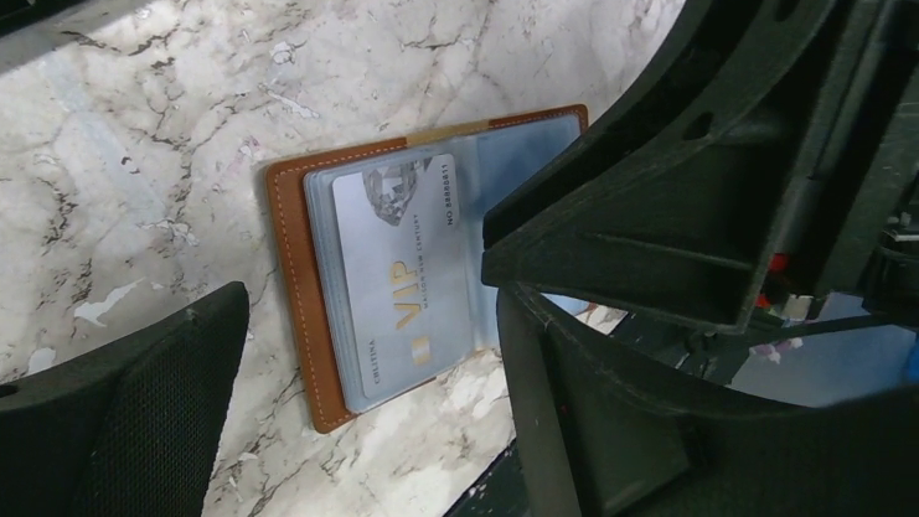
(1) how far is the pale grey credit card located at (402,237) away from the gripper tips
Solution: 0.056 metres
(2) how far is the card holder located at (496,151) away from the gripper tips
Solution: 0.102 metres
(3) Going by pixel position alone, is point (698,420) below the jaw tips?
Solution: yes
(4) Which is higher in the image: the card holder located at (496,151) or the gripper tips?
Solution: the card holder located at (496,151)
